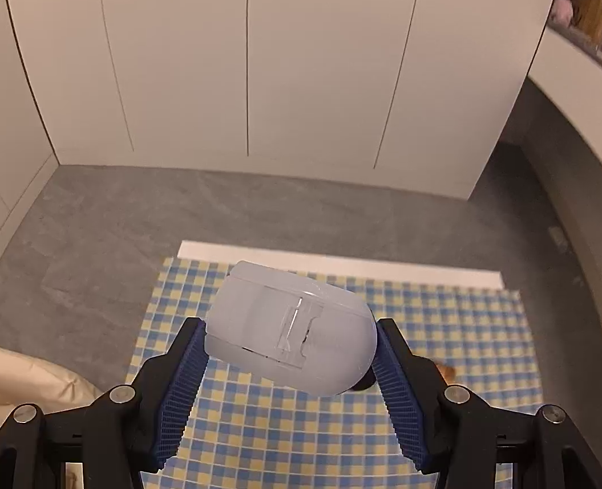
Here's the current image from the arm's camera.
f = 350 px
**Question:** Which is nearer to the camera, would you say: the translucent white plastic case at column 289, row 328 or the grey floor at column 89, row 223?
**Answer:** The translucent white plastic case.

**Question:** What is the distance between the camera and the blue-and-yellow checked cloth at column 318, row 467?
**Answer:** Around 35.5 centimeters.

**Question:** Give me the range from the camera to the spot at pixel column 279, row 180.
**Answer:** Around 131.9 centimeters.

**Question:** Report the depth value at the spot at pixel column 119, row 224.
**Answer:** Around 112.3 centimeters.

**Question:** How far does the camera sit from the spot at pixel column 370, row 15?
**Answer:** Around 83.1 centimeters.

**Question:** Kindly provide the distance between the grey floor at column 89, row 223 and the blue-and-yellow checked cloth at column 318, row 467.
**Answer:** Around 114.6 centimeters.

